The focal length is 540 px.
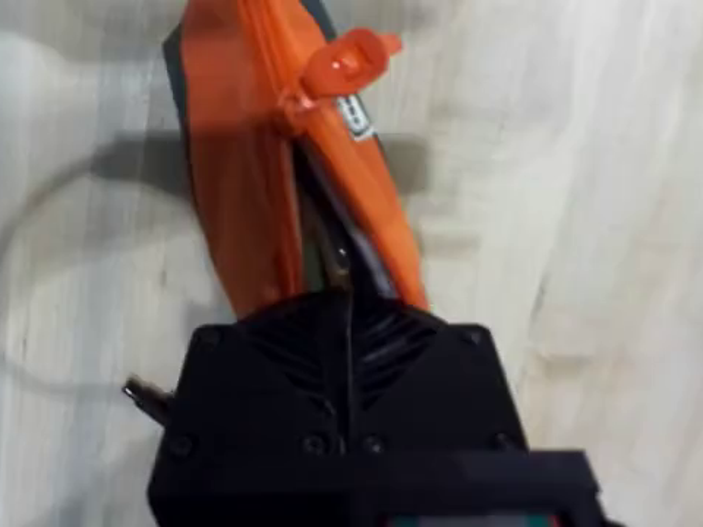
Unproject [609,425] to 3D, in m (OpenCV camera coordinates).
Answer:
(0.167, 0.105, 0.352)

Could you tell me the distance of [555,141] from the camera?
0.974 ft

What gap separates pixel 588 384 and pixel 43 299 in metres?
0.317

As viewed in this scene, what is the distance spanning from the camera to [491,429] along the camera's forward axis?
12.4 cm

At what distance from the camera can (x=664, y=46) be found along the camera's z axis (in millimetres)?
296

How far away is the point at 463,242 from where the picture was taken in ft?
0.987

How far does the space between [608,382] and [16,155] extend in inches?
14.05

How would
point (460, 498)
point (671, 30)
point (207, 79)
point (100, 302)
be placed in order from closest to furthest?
point (460, 498) → point (207, 79) → point (100, 302) → point (671, 30)

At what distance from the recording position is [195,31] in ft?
0.681

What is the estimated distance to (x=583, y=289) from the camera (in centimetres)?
32.3

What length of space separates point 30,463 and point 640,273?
1.198ft

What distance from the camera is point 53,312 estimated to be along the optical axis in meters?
0.268

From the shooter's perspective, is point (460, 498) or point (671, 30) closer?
point (460, 498)

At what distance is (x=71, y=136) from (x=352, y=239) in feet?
0.503

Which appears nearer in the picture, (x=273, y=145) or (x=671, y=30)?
(x=273, y=145)

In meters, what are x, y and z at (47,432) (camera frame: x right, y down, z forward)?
(-0.162, 0.091, 0.283)

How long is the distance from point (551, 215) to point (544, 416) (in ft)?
0.419

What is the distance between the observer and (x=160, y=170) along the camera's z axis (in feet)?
0.855

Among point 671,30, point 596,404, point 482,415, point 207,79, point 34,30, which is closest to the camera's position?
point 482,415

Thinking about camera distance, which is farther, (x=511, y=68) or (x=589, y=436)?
(x=589, y=436)

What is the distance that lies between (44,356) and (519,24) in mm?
299

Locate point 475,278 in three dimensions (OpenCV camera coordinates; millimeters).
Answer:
(70, 9, 308)

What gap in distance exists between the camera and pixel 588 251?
1.042 feet
